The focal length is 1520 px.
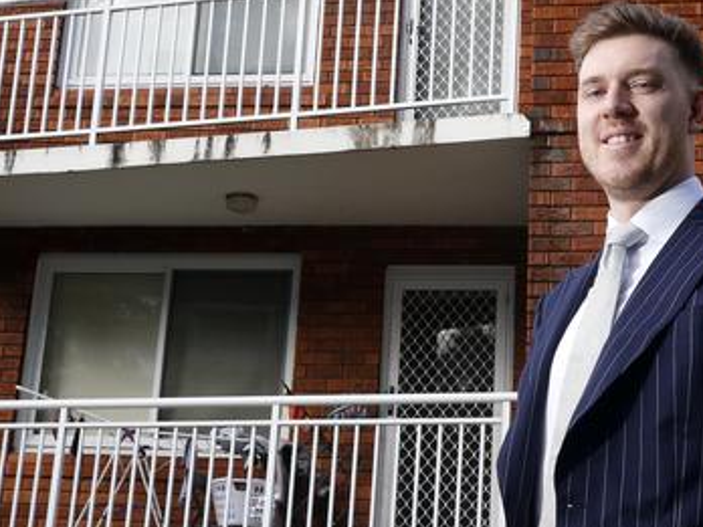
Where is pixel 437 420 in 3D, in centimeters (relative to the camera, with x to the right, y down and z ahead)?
(45, 82, 793)

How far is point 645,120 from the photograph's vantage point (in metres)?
2.25

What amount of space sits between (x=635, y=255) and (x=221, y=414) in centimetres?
820

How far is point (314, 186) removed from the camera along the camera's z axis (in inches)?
389

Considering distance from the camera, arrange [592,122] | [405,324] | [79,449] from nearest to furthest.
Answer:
[592,122] < [79,449] < [405,324]

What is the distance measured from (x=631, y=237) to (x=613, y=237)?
3 cm

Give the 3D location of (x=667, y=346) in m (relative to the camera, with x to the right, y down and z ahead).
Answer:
(0.44, 0.11, 2.09)

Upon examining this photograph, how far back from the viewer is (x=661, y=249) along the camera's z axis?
2.25 metres

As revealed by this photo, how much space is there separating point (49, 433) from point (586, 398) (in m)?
8.99

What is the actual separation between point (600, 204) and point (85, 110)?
14.4 ft

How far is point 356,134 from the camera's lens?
9102 millimetres

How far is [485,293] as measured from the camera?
10352 mm

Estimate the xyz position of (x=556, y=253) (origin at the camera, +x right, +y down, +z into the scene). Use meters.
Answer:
(1.12, -0.06, 8.29)

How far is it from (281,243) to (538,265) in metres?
2.86

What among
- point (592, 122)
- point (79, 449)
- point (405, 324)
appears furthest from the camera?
point (405, 324)

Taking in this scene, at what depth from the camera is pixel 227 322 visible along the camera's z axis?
1076cm

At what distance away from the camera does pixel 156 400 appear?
9.00 m

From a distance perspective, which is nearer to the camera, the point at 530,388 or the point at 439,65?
the point at 530,388

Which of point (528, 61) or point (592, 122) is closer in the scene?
point (592, 122)

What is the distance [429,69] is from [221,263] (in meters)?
2.02

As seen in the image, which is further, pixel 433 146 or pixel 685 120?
pixel 433 146

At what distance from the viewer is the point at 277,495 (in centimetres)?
864

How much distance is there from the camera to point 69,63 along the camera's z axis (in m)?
11.4
